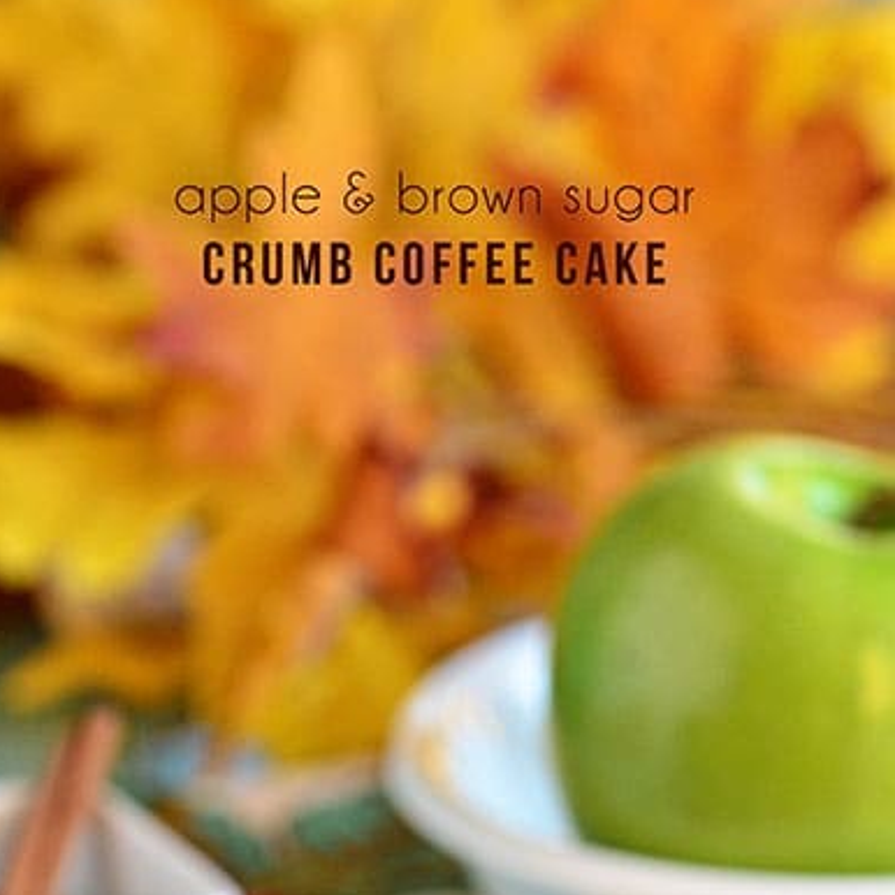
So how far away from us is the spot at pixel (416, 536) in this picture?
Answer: 0.765 m.
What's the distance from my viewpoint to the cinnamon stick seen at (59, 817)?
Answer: 0.684 m.
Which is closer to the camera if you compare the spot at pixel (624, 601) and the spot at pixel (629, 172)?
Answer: The spot at pixel (624, 601).
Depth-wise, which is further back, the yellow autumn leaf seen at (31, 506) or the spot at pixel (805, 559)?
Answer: The yellow autumn leaf seen at (31, 506).
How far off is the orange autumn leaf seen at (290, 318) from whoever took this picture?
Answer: 0.745 m.
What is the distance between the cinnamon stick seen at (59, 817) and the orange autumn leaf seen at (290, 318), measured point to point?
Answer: 0.118 m.
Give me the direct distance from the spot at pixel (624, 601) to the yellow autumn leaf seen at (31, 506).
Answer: 0.151 m.
